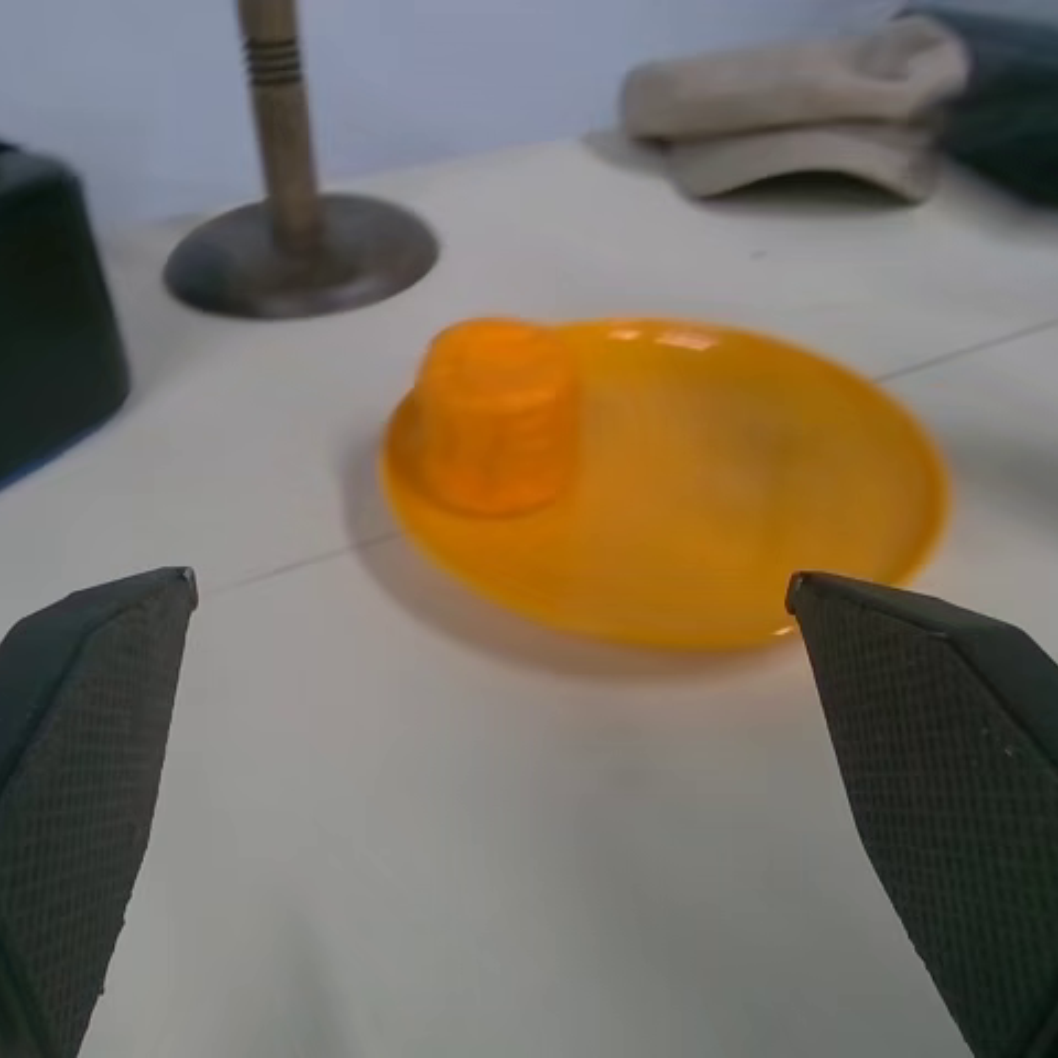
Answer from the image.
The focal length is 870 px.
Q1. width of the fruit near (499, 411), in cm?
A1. About 5.6 centimeters

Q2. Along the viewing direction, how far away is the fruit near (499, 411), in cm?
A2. About 28.4 centimeters

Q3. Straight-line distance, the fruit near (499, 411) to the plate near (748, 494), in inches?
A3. About 3.8 inches

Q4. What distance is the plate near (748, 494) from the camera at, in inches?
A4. About 12.1 inches

